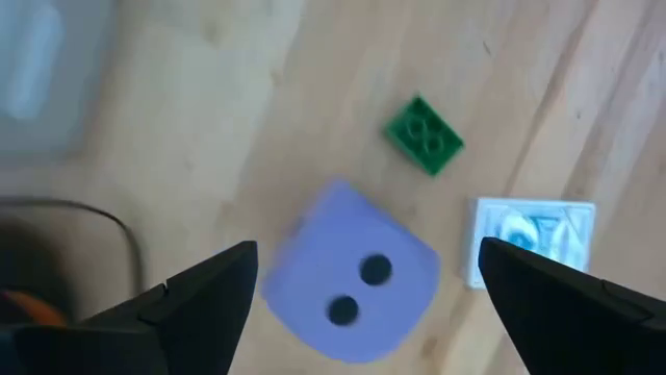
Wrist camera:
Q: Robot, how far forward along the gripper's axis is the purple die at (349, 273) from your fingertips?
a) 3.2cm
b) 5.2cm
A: b
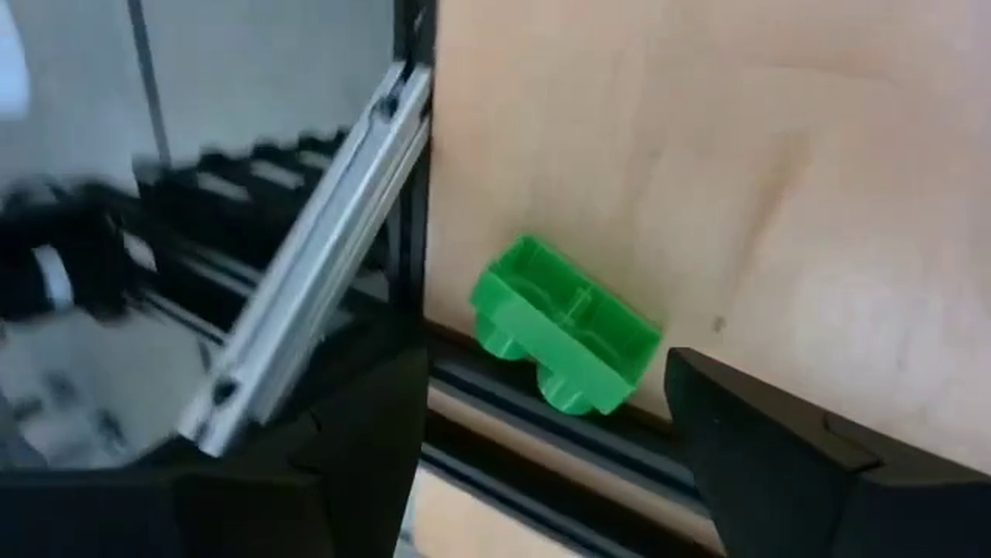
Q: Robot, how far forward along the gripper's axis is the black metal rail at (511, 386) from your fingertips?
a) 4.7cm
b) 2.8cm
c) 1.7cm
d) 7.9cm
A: d
